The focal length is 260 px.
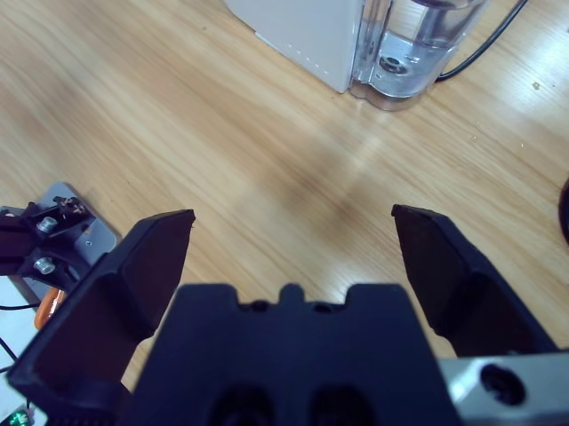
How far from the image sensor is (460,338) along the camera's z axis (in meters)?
0.08

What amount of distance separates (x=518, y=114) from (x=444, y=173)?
0.10 meters

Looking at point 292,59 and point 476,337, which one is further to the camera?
point 292,59

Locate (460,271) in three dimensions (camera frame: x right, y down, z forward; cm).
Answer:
(4.8, 1.3, 7.4)

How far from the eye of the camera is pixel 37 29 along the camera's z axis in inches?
13.27

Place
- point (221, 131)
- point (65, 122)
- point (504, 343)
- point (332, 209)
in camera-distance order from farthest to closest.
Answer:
1. point (65, 122)
2. point (221, 131)
3. point (332, 209)
4. point (504, 343)

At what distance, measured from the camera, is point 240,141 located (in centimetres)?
28.6

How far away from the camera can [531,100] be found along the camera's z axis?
25.7cm

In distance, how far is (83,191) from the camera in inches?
11.81

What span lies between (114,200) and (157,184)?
5.4cm

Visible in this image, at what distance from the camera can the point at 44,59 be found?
32.9 centimetres

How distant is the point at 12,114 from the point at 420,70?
1.569ft

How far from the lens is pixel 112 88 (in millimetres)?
311

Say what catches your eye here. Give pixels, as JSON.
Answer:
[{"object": "clear tank", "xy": [418, 44]}]

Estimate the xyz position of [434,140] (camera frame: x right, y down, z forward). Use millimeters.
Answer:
(143, -84, 264)

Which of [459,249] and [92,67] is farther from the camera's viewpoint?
[92,67]

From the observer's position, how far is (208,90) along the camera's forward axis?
0.973 feet

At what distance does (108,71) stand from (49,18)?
146 millimetres
